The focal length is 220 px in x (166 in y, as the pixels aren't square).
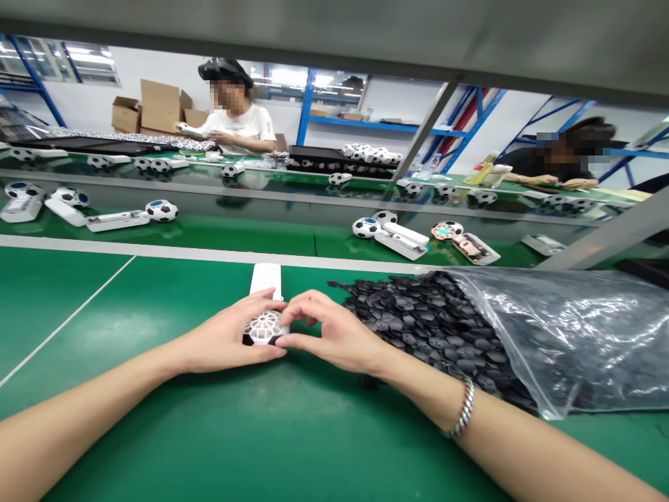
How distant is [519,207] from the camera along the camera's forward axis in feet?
5.73

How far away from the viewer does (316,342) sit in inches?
8.56

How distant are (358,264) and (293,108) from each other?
3.57m

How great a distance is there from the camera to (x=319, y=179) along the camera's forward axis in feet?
3.80

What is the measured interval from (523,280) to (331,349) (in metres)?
0.34

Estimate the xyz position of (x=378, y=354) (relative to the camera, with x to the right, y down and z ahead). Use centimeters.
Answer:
(3.7, 12.3, 21.0)

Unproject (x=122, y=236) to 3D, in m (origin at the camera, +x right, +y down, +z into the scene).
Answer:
(-0.463, -0.042, 0.393)

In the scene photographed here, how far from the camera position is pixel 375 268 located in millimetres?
426

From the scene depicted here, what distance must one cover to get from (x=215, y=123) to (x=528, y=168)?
196.4 cm

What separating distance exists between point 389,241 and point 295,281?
0.27m

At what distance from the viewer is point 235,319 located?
207 mm

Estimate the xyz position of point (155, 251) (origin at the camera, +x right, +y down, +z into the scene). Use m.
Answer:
(-0.326, 0.000, 0.340)

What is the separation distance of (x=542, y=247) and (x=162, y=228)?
0.96 m

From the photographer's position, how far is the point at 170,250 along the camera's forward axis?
0.35 m

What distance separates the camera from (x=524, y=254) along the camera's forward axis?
748 mm

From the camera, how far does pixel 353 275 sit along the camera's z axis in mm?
423

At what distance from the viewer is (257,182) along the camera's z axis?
144.9 centimetres
